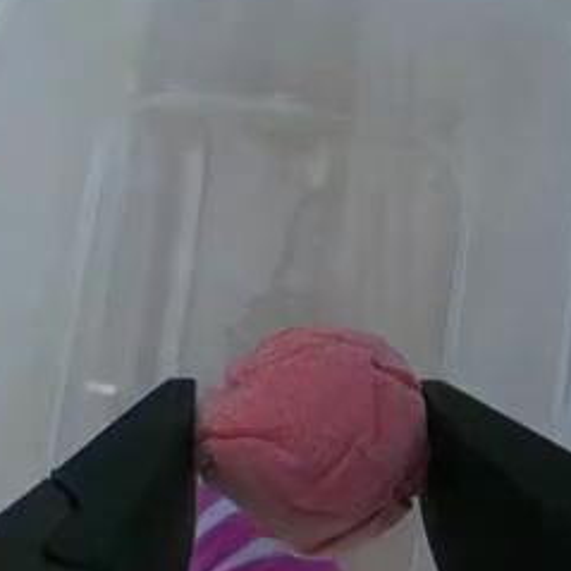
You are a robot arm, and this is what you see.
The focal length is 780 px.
Q: If the picture loses rows of pixels from its bottom, does the small pink-red round fruit at x=309, y=436 outlast the tupperware? Answer in JSON.
A: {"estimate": "no"}
Q: With view-space z negative in front of the camera, would the small pink-red round fruit at x=309, y=436 or the tupperware have a z of smaller magnitude? Answer the tupperware or the small pink-red round fruit at x=309, y=436. Answer in JSON.
A: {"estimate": "the small pink-red round fruit"}
Q: If a point cloud filter discards everything nearer than a cutoff distance, which of the small pink-red round fruit at x=309, y=436 or the tupperware could survive while the other is cut? Answer in JSON.
A: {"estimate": "the tupperware"}
